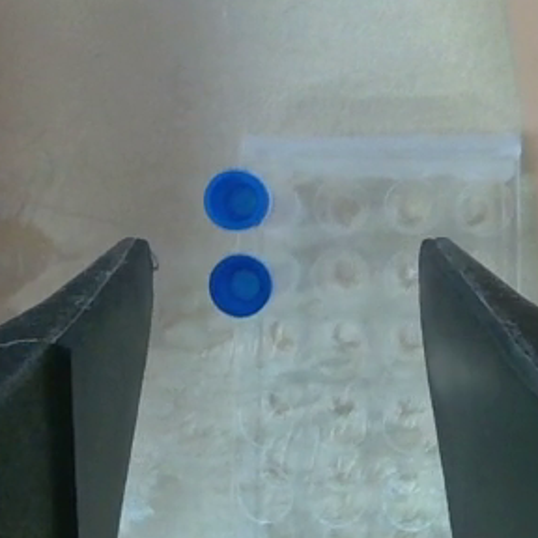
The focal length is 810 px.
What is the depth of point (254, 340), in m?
0.25
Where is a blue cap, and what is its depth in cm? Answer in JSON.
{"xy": [241, 281], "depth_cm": 16.5}
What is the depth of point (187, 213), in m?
0.26
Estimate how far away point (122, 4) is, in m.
0.27
